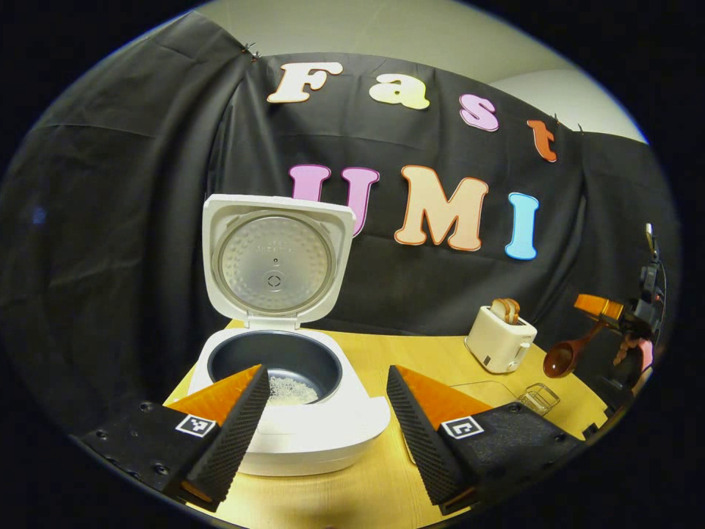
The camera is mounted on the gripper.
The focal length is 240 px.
* **direct distance the surface at column 256, row 127–the surface at column 234, row 107:** 0.14 m
* **viewer distance to the surface at column 478, row 121:** 0.61 m
* **the surface at column 293, row 429 camera range:** 0.16 m
* **the surface at column 256, row 127 z distance from camera:** 0.64 m
* **greater camera distance (the surface at column 197, row 246, the surface at column 255, row 380):** the surface at column 197, row 246
* **the surface at column 234, row 107 observed depth:** 0.58 m
* **estimated depth of the surface at column 200, row 275:** 0.67 m
